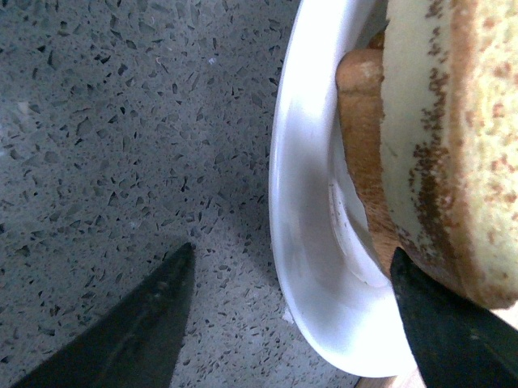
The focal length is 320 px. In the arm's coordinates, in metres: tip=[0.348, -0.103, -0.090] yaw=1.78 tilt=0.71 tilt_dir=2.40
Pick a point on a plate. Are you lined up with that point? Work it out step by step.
Plate: at (341, 301)
Where the gripper would land if lowered straight down: (291, 257)
Error right in the image ~ 0.018 m
Error up in the image ~ -0.017 m
Image right, in the arm's axes = (cos(yaw), sin(yaw)) = (cos(1.78), sin(1.78)) = (-0.208, 0.978)
Image up, in the arm's axes = (-sin(yaw), cos(yaw)) = (-0.978, -0.208)
Move = error right * image right + error up * image up = 0.018 * (-0.208, 0.978) + (-0.017) * (-0.978, -0.208) = (0.013, 0.021) m
Goal = tip + move = (0.348, -0.103) + (0.013, 0.021) = (0.361, -0.082) m
Distance to move = sqrt(0.013**2 + 0.021**2) = 0.025 m
Lined up (within 0.02 m)? 0.025 >= 0.02, so no
